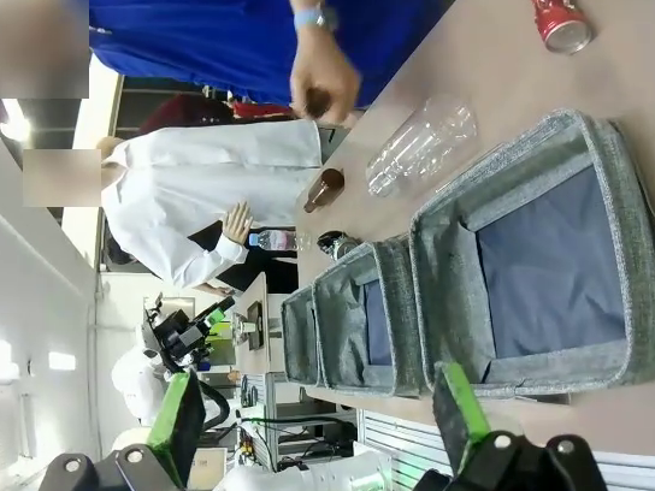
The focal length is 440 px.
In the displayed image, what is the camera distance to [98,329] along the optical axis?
17.259 ft

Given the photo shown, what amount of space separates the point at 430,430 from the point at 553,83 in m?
0.699

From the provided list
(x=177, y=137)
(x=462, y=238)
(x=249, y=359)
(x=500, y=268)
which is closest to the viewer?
(x=500, y=268)

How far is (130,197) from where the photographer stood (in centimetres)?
122.4

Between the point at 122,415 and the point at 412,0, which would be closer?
the point at 412,0

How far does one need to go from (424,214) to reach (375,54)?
1.260ft

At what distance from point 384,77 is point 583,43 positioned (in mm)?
480

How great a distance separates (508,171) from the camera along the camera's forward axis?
0.400 metres

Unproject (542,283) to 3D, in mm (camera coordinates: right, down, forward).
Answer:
(223, 37, 413)

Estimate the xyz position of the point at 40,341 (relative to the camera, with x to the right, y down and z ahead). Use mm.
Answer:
(-2605, 851, 3282)

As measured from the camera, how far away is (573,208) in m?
0.373

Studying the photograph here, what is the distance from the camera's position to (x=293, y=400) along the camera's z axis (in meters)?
3.032

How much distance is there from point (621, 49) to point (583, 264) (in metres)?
0.208

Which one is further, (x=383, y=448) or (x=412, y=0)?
(x=383, y=448)

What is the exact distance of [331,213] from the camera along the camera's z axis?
1047mm

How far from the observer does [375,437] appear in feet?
3.479

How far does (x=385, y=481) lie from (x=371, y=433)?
0.152 m

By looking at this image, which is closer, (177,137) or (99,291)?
(177,137)

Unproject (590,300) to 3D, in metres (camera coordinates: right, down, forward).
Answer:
(0.244, 0.048, 0.349)

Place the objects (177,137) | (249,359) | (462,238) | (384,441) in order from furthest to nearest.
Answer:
(249,359) > (177,137) > (384,441) > (462,238)

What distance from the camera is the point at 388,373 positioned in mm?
713

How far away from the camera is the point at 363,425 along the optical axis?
3.716ft

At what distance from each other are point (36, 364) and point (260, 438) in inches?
90.37
